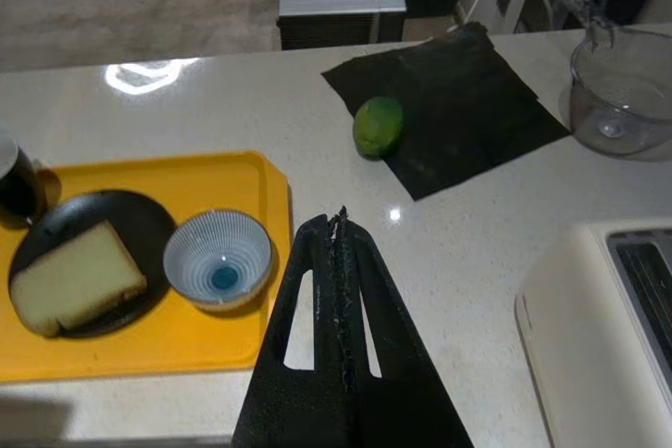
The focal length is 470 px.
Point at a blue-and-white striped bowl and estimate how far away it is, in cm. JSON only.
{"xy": [217, 250], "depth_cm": 55.0}
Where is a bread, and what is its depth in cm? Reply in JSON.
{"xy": [85, 275], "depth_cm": 53.7}
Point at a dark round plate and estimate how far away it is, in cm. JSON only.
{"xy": [140, 221], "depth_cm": 59.4}
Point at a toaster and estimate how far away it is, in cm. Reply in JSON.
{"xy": [633, 299], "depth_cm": 33.1}
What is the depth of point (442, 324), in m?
0.506
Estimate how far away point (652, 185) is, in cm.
58.3
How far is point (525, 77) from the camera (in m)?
0.694
